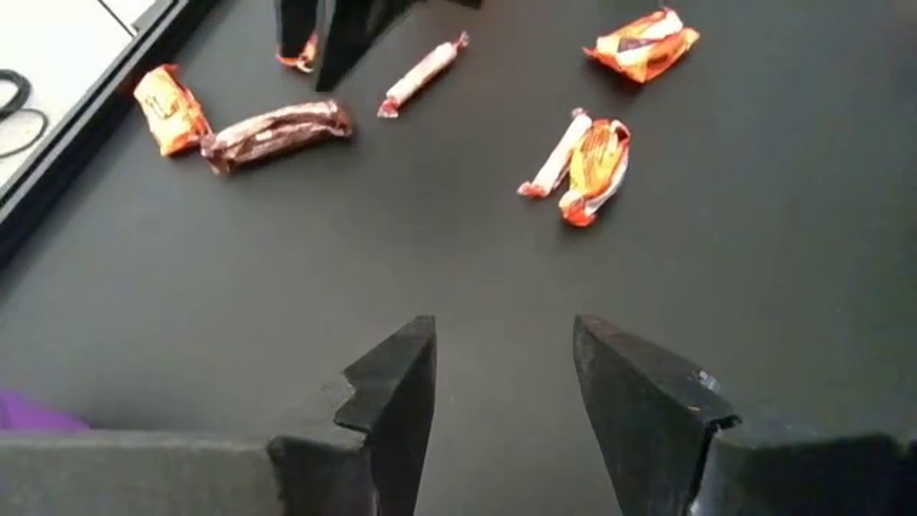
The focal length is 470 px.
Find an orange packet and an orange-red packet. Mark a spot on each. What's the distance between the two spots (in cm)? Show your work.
Orange packet: at (169, 106), depth ≈ 32.2 cm
Orange-red packet: at (641, 49), depth ≈ 31.8 cm
Difference across the image ≈ 33.1 cm
Depth difference = 32.2 - 31.8 = 0.4 cm
Straight-line distance = √(difference across the image² + depth difference²) = √(33.1² + 0.4²) = 33.1 cm
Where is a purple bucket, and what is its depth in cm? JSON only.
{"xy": [26, 416], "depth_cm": 18.8}
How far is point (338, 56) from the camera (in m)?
0.251
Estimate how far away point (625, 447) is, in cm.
8.0
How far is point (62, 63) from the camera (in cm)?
168.5
